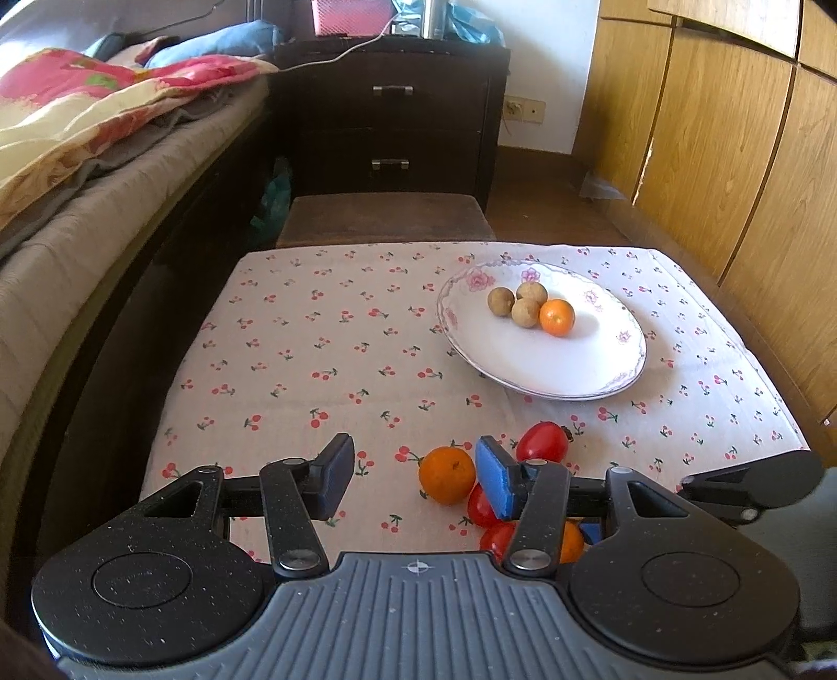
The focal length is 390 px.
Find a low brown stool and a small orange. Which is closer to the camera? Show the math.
Low brown stool: at (382, 220), depth ≈ 49.6 cm
Small orange: at (557, 317), depth ≈ 32.2 cm
Comparison: 32.2 < 49.6
Answer: small orange
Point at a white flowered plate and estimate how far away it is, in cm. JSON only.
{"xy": [555, 366], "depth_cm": 31.3}
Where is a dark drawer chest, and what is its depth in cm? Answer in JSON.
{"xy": [393, 115], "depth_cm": 81.4}
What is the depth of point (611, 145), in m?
1.049
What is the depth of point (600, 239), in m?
1.067
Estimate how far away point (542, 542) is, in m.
0.064
